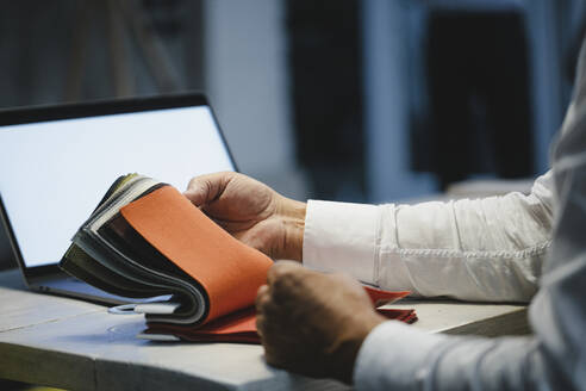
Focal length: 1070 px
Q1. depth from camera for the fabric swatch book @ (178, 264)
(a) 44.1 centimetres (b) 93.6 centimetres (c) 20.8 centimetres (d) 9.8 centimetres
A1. b

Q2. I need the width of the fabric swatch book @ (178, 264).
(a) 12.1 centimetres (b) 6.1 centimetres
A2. a

